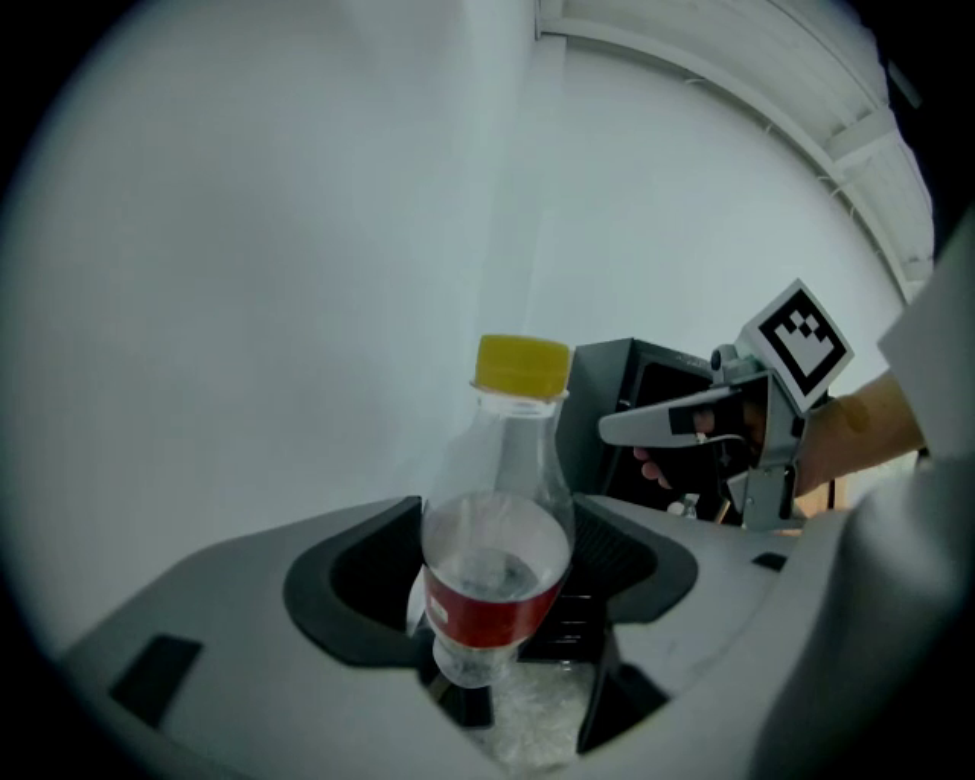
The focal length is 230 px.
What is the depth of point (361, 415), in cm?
25.9
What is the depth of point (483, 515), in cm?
6.0
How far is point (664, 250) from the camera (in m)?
0.603
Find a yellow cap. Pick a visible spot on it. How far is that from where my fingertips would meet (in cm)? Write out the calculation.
Where the fingertips would meet: pixel (506, 493), depth: about 11.0 cm
Yellow cap: pixel (521, 367), depth: about 6.1 cm
Forward = object depth - fingertip depth = 6.1 - 11.0 = -4.9 cm
Right of the fingertips: about 0.0 cm
Down from the fingertips: about -5.9 cm
Distance = sqrt(forward^2 + right^2 + down^2) = sqrt((-4.9)^2 + 0.0^2 + (-5.9)^2) = 7.7 cm
